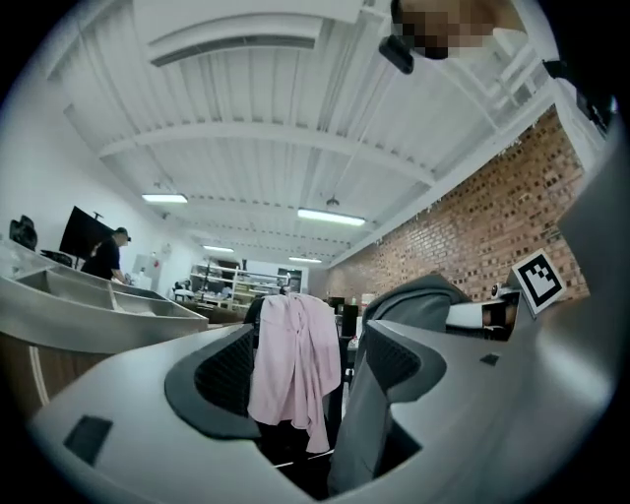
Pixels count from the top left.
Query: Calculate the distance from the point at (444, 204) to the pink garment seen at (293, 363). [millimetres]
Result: Around 2347 mm
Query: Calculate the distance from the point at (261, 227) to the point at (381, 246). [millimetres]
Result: Around 3168 mm
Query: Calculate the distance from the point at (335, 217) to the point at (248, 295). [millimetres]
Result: Around 3844 mm
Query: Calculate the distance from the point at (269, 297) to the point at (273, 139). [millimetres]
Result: Around 1662 mm
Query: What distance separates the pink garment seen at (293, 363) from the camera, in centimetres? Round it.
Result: Around 38 cm
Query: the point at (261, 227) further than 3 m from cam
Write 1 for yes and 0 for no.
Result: 1
